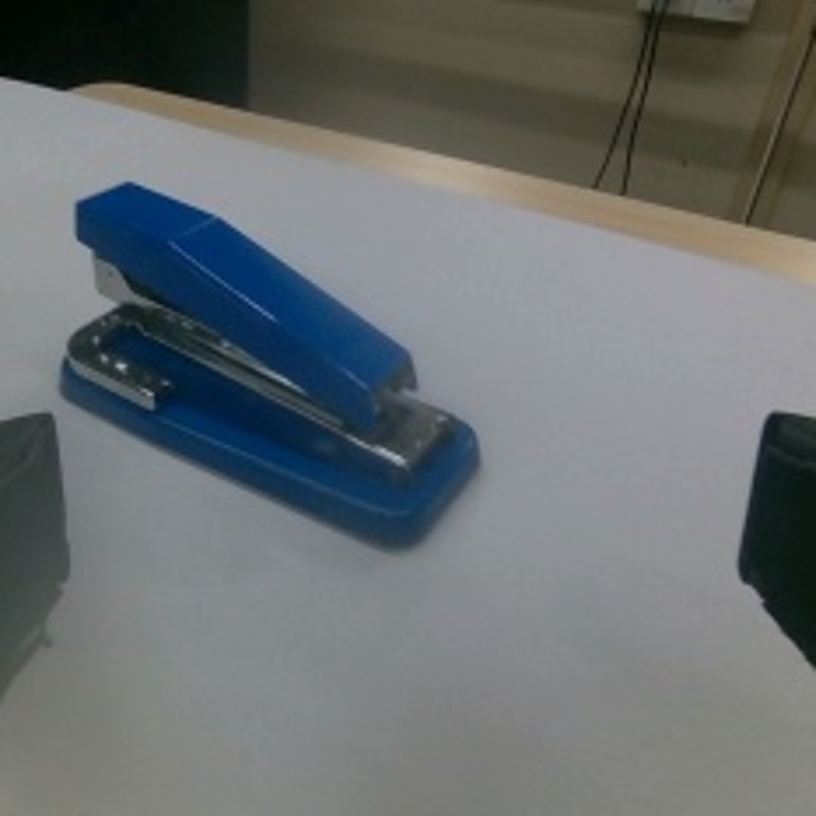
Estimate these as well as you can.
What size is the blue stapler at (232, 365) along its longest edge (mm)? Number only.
129

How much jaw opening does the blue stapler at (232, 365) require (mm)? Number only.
58

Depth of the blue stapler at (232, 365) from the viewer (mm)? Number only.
221

